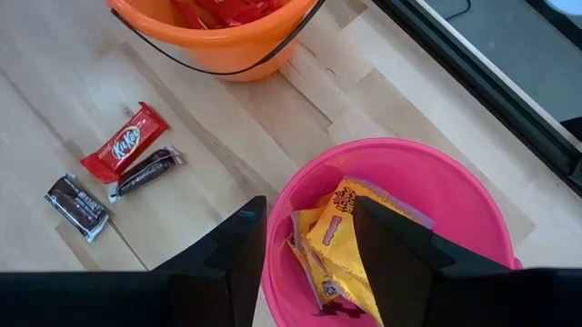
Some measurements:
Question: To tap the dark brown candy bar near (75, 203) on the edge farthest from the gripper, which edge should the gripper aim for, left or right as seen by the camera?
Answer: left

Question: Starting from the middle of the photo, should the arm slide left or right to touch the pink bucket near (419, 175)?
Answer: right

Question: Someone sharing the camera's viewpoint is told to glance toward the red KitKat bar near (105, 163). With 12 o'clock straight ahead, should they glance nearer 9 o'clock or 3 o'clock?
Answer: 9 o'clock

